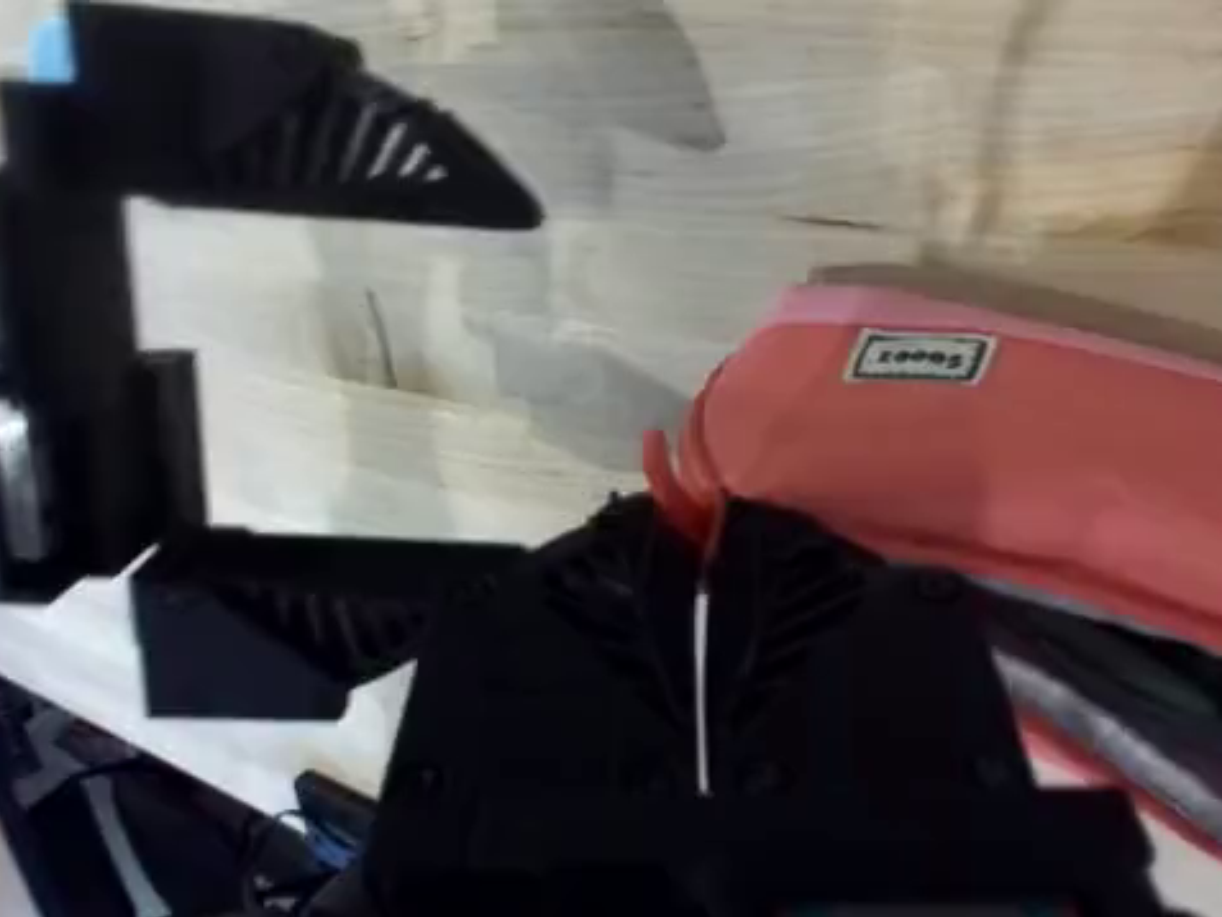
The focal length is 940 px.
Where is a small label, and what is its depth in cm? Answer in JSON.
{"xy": [897, 354], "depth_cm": 24.8}
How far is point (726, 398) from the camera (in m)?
0.258
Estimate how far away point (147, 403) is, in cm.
24.3
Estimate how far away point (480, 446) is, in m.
0.414
